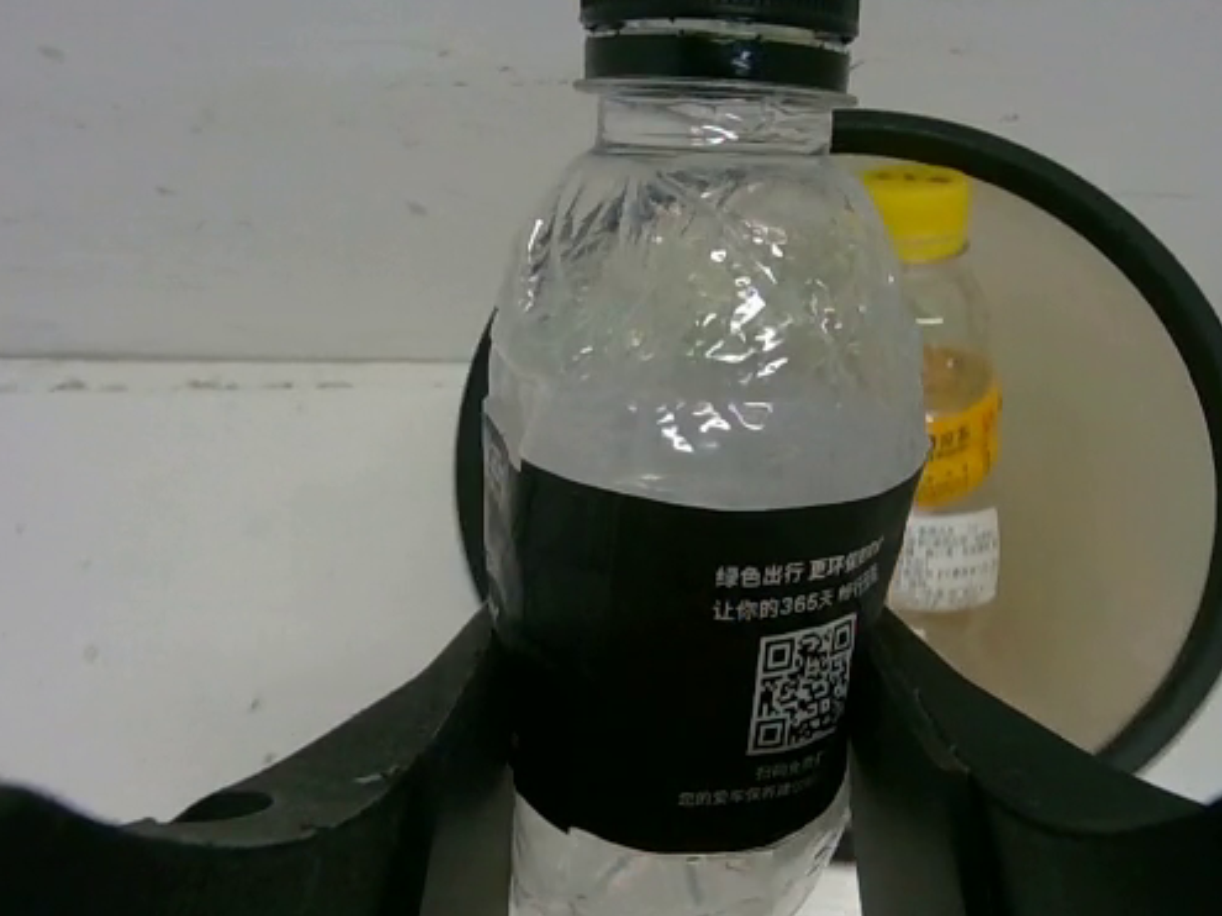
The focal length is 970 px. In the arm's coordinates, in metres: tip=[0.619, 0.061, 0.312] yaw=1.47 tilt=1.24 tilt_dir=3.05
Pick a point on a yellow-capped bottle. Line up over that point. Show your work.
Yellow-capped bottle: at (946, 574)
Spot straight below the gripper: (685, 620)
Gap right in the image ≈ 0.074 m
Gap up in the image ≈ 0.048 m
Image right, in the arm's axes = (cos(yaw), sin(yaw)) = (cos(1.47), sin(1.47)) = (0.101, 0.995)
Image up, in the arm's axes = (-sin(yaw), cos(yaw)) = (-0.995, 0.101)
Move = gap right * image right + gap up * image up = 0.074 * (0.101, 0.995) + 0.048 * (-0.995, 0.101) = (-0.040, 0.078) m
Target = tip + move = (0.619, 0.061) + (-0.040, 0.078) = (0.579, 0.139) m
Length of the move = sqrt((-0.040)^2 + 0.078^2) = 0.088 m
Lined up already (within 0.02 m)? 0.088 >= 0.02, so no
